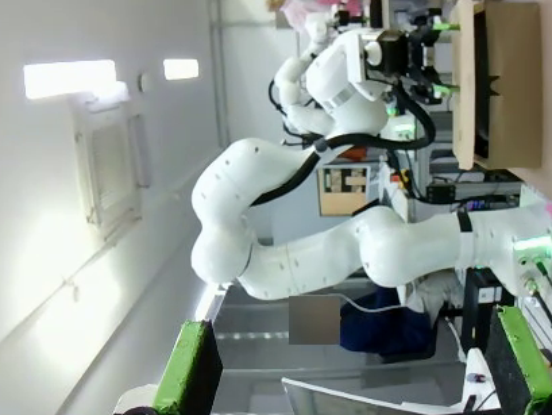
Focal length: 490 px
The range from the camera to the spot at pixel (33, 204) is 2.298 m.
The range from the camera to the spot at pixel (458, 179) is 2.408 m.
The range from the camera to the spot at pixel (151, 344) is 3.706 m.
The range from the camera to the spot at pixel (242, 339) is 4.595 m.
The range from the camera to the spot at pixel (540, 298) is 0.836 m.
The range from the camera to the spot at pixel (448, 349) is 3.570 m.
